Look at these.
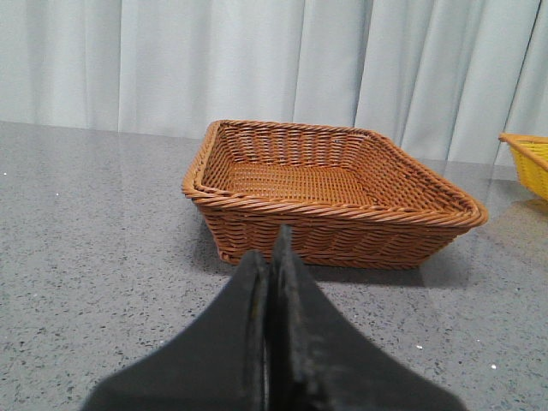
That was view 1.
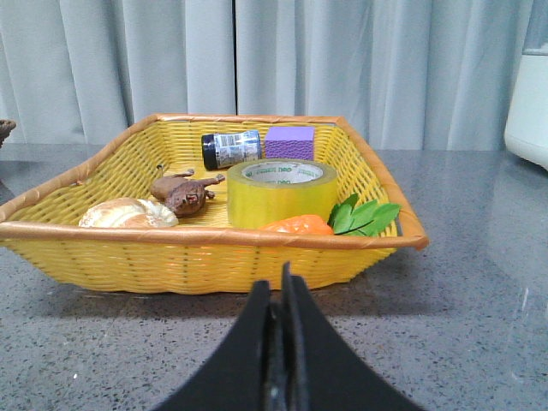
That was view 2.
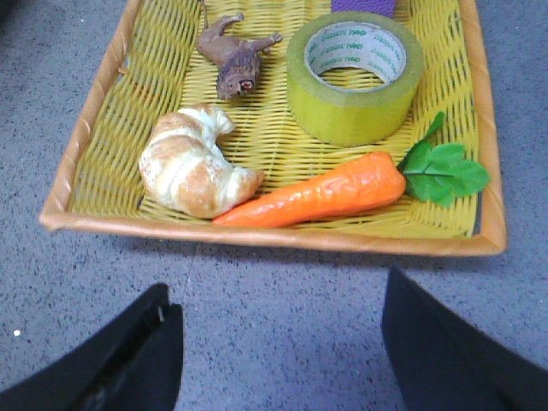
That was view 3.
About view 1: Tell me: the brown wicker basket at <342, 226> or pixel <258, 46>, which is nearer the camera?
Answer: The brown wicker basket at <342, 226>
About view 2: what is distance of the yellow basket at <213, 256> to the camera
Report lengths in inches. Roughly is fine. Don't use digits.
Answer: Eleven inches
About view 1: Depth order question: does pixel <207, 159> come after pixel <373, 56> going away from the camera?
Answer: No
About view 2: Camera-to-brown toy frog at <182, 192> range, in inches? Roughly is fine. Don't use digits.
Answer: Seventeen inches
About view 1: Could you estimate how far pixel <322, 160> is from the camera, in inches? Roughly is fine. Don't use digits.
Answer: Twenty-four inches
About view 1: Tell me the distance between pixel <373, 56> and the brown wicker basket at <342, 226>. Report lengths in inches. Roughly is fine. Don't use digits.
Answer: Twenty inches
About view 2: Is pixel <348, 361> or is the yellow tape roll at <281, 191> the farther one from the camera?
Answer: The yellow tape roll at <281, 191>
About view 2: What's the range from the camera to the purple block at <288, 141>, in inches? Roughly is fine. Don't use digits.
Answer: Twenty inches
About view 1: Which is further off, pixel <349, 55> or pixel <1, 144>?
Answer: Pixel <349, 55>
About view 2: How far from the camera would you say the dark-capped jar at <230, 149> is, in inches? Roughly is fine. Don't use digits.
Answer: Twenty-three inches
